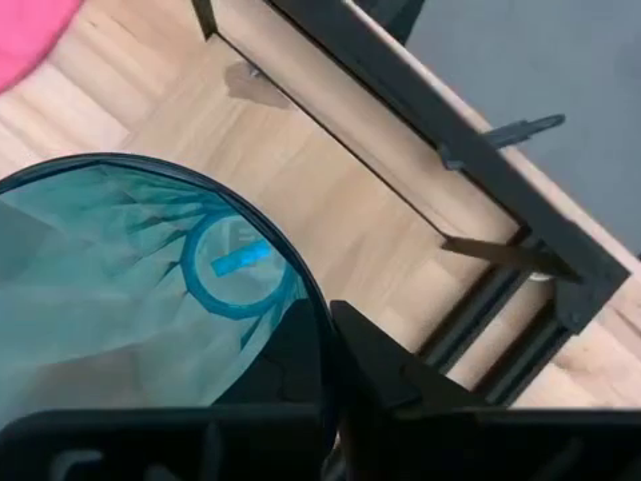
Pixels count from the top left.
Prompt: Which is closer to where the photo was taken from, the spot at pixel column 436, row 95 or the spot at pixel column 379, row 140?
(A) the spot at pixel column 379, row 140
(B) the spot at pixel column 436, row 95
Response: (B) the spot at pixel column 436, row 95

Prompt: Is the spot at pixel column 318, row 181 farther from the camera than the spot at pixel column 415, row 143, or is it the other way around?
(A) the spot at pixel column 318, row 181
(B) the spot at pixel column 415, row 143
Response: (B) the spot at pixel column 415, row 143

Prompt: what's the real distance the spot at pixel column 202, row 78 to the spot at pixel column 566, row 99
(A) 102.9 cm
(B) 71.9 cm
(C) 147.5 cm
(D) 211.2 cm
Response: (A) 102.9 cm

